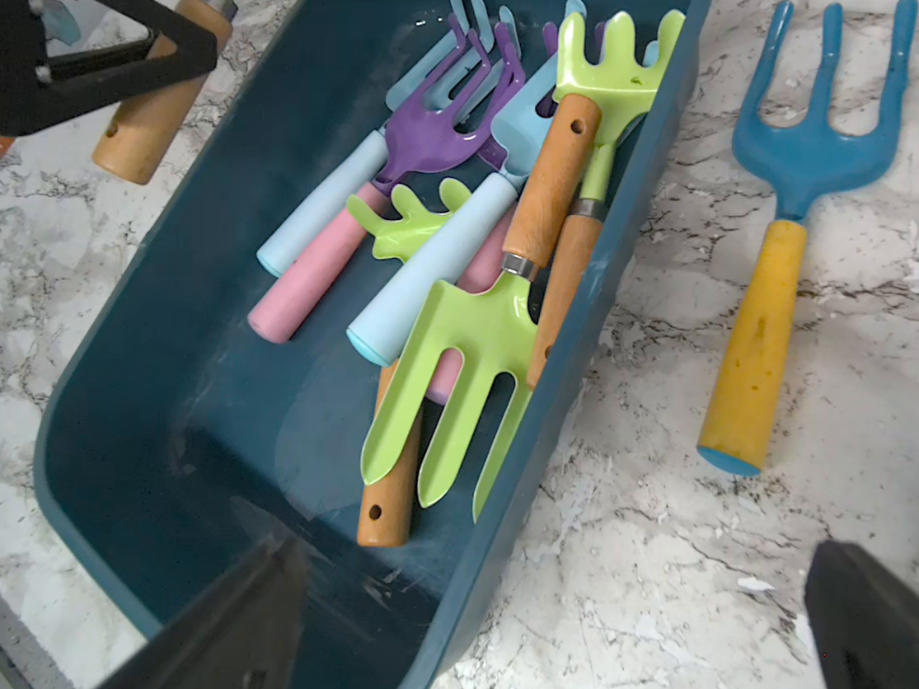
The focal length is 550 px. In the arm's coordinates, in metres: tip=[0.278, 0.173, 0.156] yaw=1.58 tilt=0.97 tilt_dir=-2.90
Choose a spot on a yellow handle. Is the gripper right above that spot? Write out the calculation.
Yellow handle: at (756, 353)
Spot straight below the gripper: (659, 575)
Error right in the image ≈ 0.048 m
Error up in the image ≈ 0.075 m
Image right, in the arm's axes = (cos(yaw), sin(yaw)) = (cos(1.58), sin(1.58)) = (-0.009, 1.000)
Image up, in the arm's axes = (-sin(yaw), cos(yaw)) = (-1.000, -0.009)
Move = error right × image right + error up × image up = 0.048 × (-0.009, 1.000) + 0.075 × (-1.000, -0.009) = (-0.075, 0.047) m
Target = tip + move = (0.278, 0.173) + (-0.075, 0.047) = (0.203, 0.220) m
Length of the move = √((-0.075)² + 0.047²) = 0.089 m
Lined up (within 0.02 m)? 0.089 ≥ 0.02, so no
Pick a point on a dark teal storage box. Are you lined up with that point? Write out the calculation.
Dark teal storage box: at (189, 376)
Spot straight below the gripper: (659, 575)
Error right in the image ≈ -0.258 m
Error up in the image ≈ 0.091 m
Image right, in the arm's axes = (cos(yaw), sin(yaw)) = (cos(1.58), sin(1.58)) = (-0.009, 1.000)
Image up, in the arm's axes = (-sin(yaw), cos(yaw)) = (-1.000, -0.009)
Move = error right × image right + error up × image up = -0.258 × (-0.009, 1.000) + 0.091 × (-1.000, -0.009) = (-0.089, -0.259) m
Target = tip + move = (0.278, 0.173) + (-0.089, -0.259) = (0.189, -0.086) m
Length of the move = √((-0.089)² + (-0.259)²) = 0.274 m
Lined up (within 0.02 m)? 0.274 ≥ 0.02, so no
